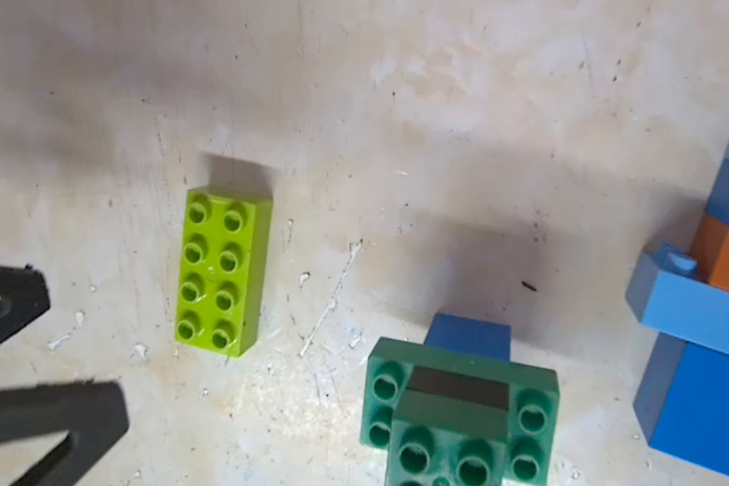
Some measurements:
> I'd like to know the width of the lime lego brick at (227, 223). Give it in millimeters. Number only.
36
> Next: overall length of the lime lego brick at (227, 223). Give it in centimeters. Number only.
6.2
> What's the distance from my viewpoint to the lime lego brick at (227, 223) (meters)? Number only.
0.258
